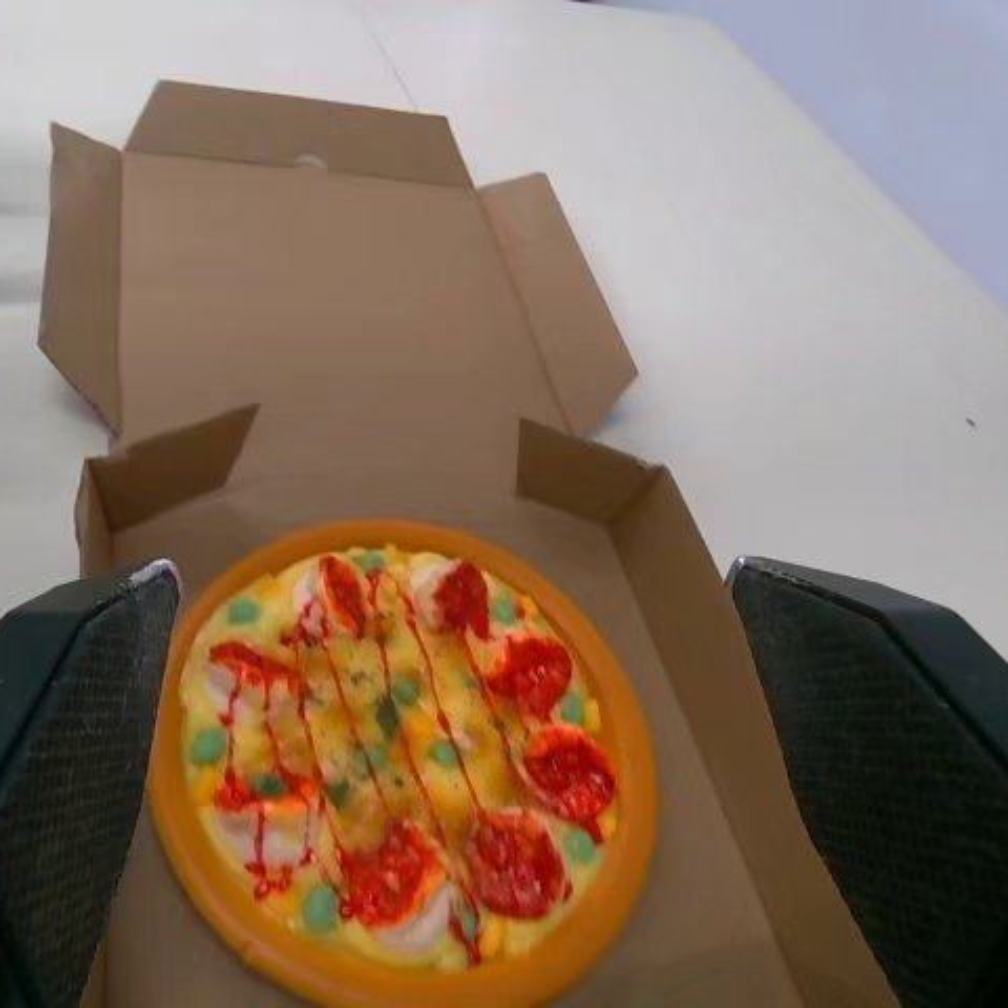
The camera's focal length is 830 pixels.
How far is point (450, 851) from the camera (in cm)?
23.9
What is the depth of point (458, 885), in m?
0.23
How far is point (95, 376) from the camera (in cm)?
33.9
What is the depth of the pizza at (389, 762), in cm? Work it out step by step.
Actual size ~ 13.4 cm
Opposite edges: (197, 817), (597, 704)
Size in the image = sqrt((597 - 197)**2 + (817 - 704)**2) = 416 px
Depth = focal length * actual size / size in the image = 830 * 13.4 / 416 = 26.7 cm
